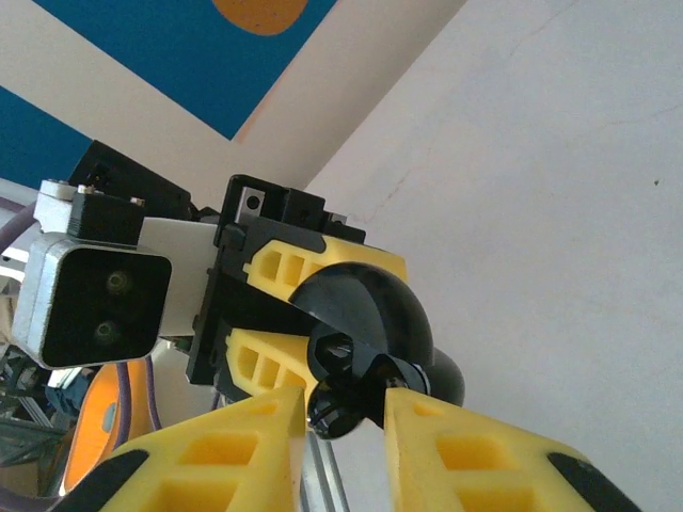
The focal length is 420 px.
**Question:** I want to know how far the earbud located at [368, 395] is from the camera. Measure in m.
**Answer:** Approximately 0.109 meters.

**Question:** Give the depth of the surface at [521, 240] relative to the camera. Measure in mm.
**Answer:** About 351 millimeters from the camera.

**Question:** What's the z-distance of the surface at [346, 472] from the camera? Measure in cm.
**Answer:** I'd say 37.3 centimeters.

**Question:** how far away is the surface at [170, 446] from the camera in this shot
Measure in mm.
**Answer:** Depth: 64 millimeters.

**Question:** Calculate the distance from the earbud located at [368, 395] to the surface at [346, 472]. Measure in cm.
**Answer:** Close to 30.7 centimeters.

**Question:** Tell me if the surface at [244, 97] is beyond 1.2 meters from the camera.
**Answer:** Nope.

